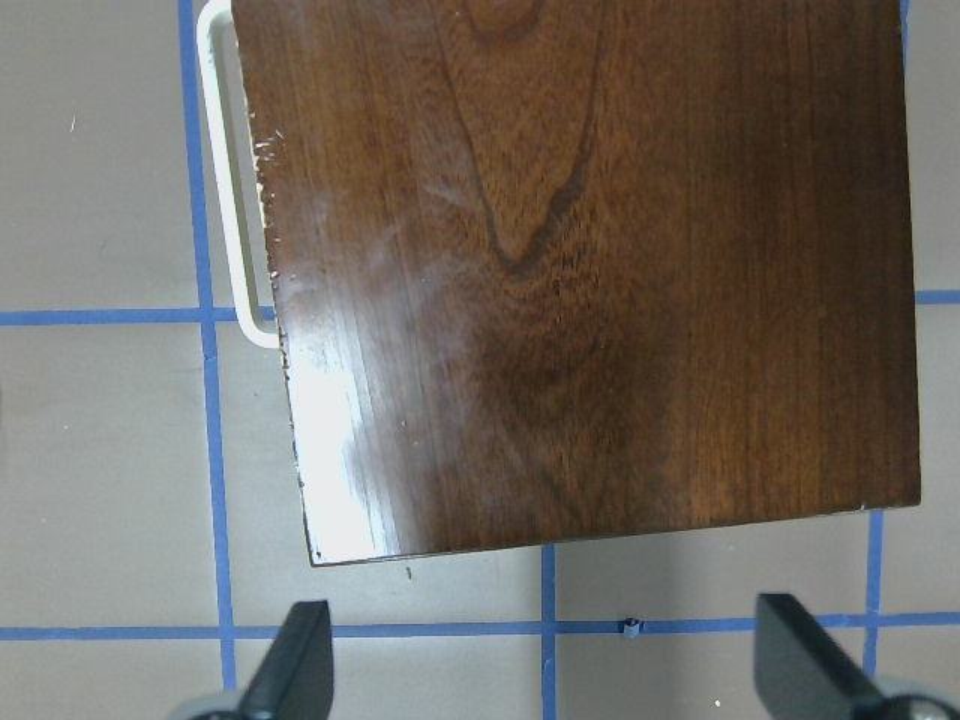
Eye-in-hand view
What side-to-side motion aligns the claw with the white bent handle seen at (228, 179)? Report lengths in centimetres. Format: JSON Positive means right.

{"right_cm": -13.8}

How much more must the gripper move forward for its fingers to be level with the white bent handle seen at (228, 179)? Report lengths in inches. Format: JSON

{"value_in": 7.6}

